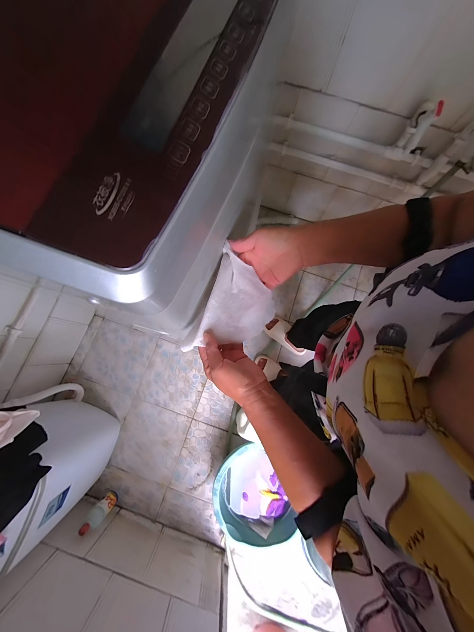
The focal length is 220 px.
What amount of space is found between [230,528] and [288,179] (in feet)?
4.75

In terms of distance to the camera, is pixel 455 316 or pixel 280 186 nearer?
pixel 455 316

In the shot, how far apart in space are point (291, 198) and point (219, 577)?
1599 millimetres

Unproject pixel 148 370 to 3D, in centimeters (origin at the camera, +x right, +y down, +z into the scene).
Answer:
(-43.4, 26.7, 106.8)

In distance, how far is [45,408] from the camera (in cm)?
82.5

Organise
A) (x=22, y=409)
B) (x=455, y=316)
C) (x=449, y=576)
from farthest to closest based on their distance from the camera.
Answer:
1. (x=22, y=409)
2. (x=455, y=316)
3. (x=449, y=576)

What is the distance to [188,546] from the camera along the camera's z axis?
872mm

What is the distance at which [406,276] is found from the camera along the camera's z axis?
17.6cm

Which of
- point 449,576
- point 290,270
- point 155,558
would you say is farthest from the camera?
point 155,558

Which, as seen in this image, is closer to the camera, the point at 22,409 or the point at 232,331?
the point at 232,331

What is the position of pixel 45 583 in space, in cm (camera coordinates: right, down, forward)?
(-54.8, 76.4, 62.1)

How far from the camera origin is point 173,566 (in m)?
0.78

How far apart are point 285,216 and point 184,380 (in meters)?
1.00

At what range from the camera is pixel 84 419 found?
0.90 m

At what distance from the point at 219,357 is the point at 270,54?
0.90m

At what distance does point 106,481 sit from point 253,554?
69.0 cm

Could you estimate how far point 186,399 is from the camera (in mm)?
1029

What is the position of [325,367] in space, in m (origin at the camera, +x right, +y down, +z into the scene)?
(0.149, 0.086, 0.364)

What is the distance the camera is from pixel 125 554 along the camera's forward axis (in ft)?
2.51

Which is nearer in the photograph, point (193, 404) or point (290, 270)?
point (290, 270)

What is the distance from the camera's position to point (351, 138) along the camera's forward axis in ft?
2.44

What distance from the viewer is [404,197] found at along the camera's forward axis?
911mm

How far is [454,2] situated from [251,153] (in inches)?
23.31
